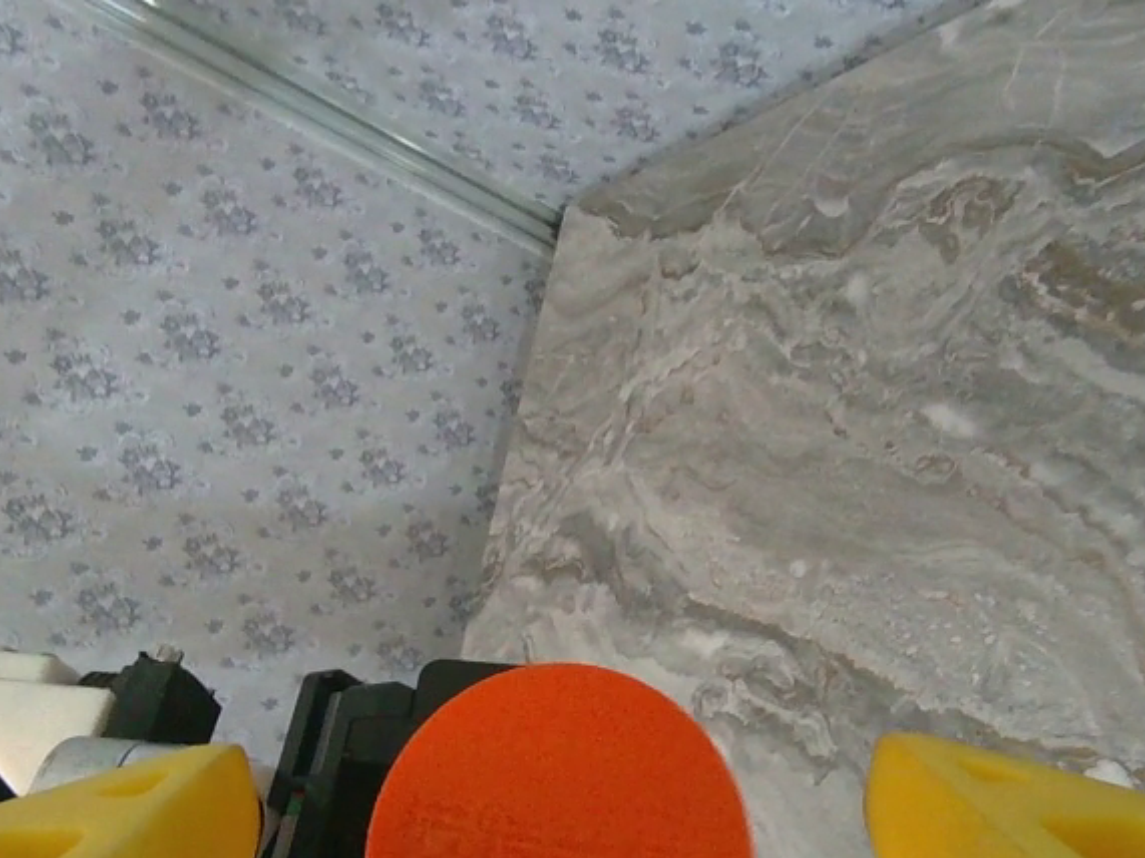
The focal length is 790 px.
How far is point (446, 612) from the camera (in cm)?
79.4
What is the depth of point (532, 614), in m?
0.654
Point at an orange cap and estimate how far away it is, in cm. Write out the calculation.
Position in the image: (560, 816)
Edge pixels: (373, 812), (742, 812)
Size in pixels = 742 − 373 = 369 px
Physical size ≈ 4.3 cm
Depth = focal length × physical size ÷ size in pixels = 790 × 4.3 ÷ 369 = 9.2 cm
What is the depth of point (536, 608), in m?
0.650
